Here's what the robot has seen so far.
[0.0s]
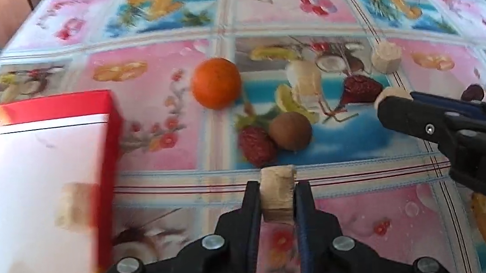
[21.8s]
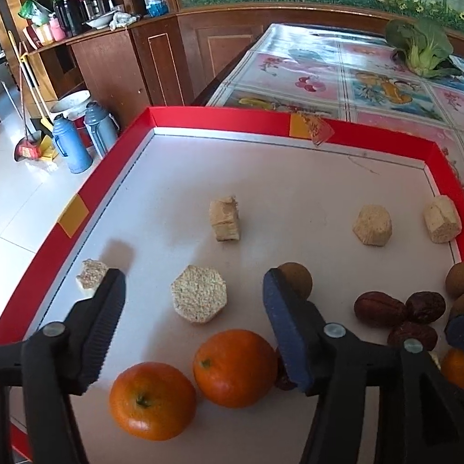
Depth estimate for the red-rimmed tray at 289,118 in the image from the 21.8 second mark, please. approx. 0.208 metres
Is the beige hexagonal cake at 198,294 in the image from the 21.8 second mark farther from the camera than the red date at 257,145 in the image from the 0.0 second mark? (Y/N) N
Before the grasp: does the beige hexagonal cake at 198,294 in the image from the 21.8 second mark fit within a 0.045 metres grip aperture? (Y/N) Y
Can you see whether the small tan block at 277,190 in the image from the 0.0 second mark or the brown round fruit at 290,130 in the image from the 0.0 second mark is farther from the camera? the brown round fruit
